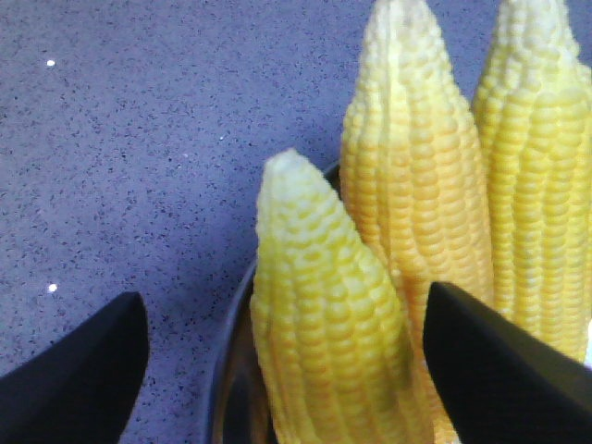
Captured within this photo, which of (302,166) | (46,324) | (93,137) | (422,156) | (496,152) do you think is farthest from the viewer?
(93,137)

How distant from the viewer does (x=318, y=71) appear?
356mm

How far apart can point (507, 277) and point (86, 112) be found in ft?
0.91

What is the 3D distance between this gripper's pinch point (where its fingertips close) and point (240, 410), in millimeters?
43

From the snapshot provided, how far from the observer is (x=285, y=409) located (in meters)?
0.13

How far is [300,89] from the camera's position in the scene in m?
0.35

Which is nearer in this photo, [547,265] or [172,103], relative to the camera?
[547,265]

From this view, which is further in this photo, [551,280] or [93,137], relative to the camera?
[93,137]

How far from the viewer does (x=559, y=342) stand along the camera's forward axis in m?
0.18

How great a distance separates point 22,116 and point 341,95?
0.734ft

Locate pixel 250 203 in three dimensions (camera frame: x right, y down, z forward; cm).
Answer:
(-2.4, 0.1, 30.7)

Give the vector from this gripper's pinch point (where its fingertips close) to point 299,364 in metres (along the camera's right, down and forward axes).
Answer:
(0.003, 0.013, 0.002)

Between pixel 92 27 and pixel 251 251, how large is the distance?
0.687 ft

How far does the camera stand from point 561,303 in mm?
176

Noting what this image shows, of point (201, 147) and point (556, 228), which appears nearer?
point (556, 228)

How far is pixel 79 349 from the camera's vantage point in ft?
0.29

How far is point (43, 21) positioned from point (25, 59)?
0.04 meters

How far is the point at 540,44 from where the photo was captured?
0.468 ft

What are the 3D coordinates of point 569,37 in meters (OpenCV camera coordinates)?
(0.087, -0.051, 0.142)

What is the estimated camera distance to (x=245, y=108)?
1.098 ft

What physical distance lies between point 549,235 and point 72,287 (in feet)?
0.81

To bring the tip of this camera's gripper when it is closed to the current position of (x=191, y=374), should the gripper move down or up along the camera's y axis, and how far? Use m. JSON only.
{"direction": "down", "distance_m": 0.067}

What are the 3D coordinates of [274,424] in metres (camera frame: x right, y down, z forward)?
(-0.004, 0.068, 0.142)

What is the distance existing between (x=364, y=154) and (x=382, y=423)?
2.97 inches

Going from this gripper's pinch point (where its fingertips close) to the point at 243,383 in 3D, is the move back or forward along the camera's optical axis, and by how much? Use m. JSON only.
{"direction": "forward", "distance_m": 0.024}

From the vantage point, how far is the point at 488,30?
0.40 metres

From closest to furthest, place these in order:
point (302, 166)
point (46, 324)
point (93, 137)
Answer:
point (302, 166)
point (46, 324)
point (93, 137)
